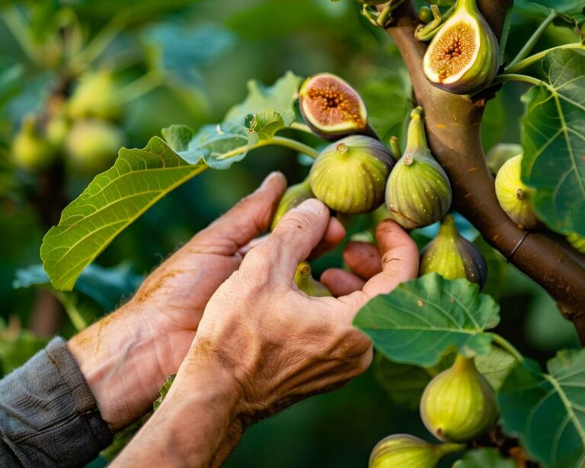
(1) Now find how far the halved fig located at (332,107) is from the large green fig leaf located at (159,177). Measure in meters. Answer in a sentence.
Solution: They're about 0.122 m apart.
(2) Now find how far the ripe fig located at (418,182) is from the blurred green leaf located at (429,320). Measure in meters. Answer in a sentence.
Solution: They're about 0.087 m apart.
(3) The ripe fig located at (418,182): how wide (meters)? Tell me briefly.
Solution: About 0.036 m, judging by the image.
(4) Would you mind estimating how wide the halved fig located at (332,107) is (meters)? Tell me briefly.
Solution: Somewhere near 0.038 m.
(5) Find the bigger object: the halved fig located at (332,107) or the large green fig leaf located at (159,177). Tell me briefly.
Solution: The large green fig leaf, I'd say.
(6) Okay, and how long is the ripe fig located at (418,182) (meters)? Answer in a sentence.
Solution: My estimate is 0.071 m.
